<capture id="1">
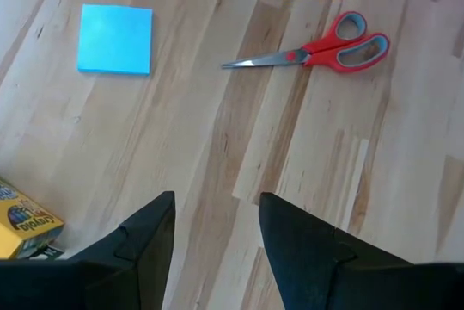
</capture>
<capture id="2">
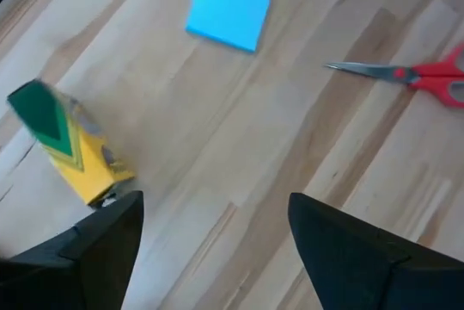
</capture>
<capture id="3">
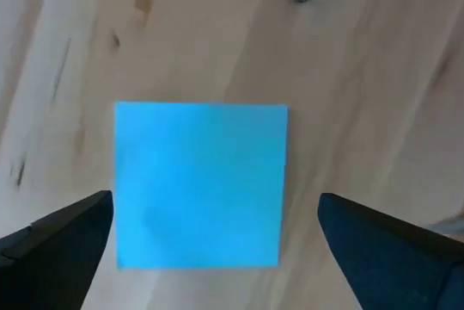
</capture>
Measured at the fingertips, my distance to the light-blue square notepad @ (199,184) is 0.021 meters.
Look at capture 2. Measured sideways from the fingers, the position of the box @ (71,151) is 0.103 meters to the left.
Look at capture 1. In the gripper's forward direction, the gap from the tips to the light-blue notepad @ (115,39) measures 0.235 meters.
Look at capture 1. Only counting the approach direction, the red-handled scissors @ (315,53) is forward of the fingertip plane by 0.252 meters.
